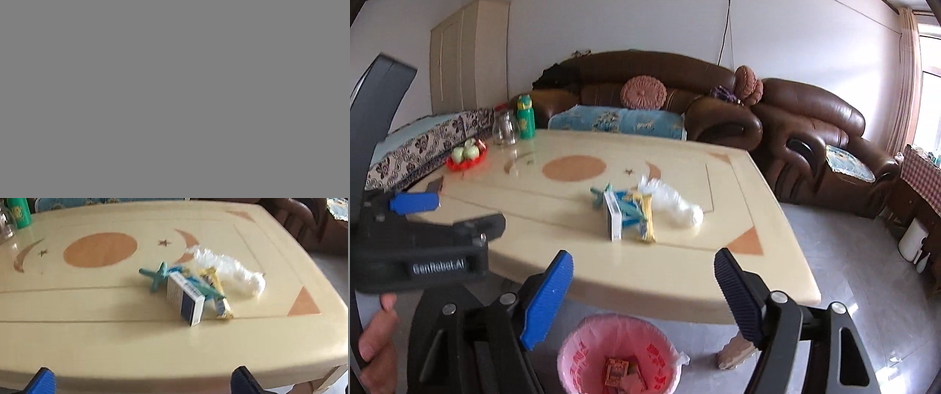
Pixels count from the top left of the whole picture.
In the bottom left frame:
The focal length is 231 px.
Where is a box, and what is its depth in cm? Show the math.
Position in the image: (184, 299)
Edges: (168, 280), (201, 316)
Span in the image = √((201 − 168)² + (316 − 280)²) = 49 px
Physical span ≈ 9.1 cm
Depth = focal length × physical span / span in the image = 231 × 9.1 / 49 = 42.9 cm
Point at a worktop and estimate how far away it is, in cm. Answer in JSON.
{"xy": [89, 345], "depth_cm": 39.1}
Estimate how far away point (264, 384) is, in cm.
35.8
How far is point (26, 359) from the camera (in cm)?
37.1
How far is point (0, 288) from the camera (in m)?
0.53
